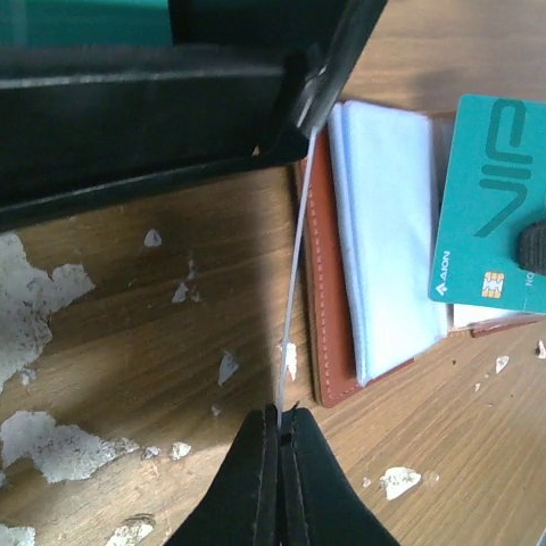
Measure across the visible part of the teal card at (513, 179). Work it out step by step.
Actual size: about 8.4 cm
Opposite edges: (493, 306), (527, 101)
Size in pixels = sqrt((527 - 493)^2 + (306 - 101)^2) = 208 px
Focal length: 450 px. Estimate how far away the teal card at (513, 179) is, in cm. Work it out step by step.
Distance from the camera = focal length * actual size / size in pixels = 450 * 8.4 / 208 = 18.2 cm
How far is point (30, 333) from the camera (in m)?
0.094
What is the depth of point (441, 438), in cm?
21.0
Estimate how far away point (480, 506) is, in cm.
23.9
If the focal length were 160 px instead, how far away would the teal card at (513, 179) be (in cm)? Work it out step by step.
Distance from the camera = focal length * actual size / size in pixels = 160 * 8.4 / 208 = 6.5 cm
